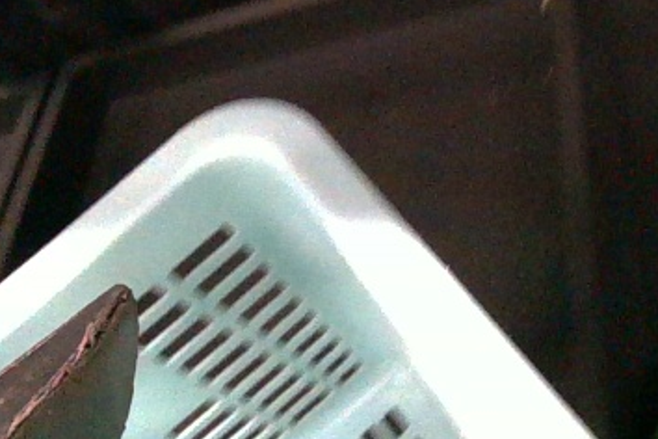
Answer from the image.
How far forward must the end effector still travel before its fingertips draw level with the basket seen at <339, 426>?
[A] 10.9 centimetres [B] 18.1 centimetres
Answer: [B] 18.1 centimetres
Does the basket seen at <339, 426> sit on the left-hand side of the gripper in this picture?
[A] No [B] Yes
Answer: [B] Yes
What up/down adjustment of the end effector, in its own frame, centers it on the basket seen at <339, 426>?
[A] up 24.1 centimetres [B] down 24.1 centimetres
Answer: [B] down 24.1 centimetres
